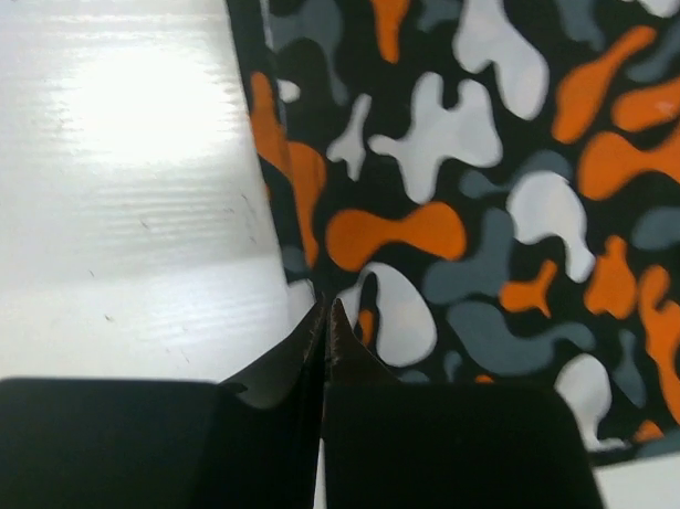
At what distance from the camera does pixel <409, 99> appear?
The camera sees pixel <409, 99> at a depth of 16.0 cm.
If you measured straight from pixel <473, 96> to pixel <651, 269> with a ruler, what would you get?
A string stretched from pixel <473, 96> to pixel <651, 269> would measure 12.1 cm.
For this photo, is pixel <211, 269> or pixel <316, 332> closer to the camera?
Of pixel <211, 269> and pixel <316, 332>, nearest the camera position is pixel <316, 332>.
